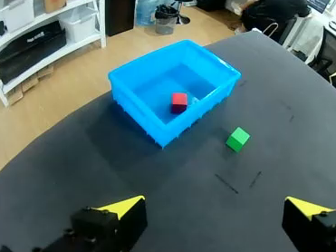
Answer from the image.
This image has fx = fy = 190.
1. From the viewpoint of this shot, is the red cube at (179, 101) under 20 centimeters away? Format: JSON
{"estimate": false}
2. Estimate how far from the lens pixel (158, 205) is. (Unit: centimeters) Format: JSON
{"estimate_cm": 28.1}
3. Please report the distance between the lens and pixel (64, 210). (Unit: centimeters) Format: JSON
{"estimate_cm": 25.7}
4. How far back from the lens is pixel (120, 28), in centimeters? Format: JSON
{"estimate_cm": 183.7}
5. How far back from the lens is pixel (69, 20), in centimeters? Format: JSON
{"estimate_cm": 135.3}
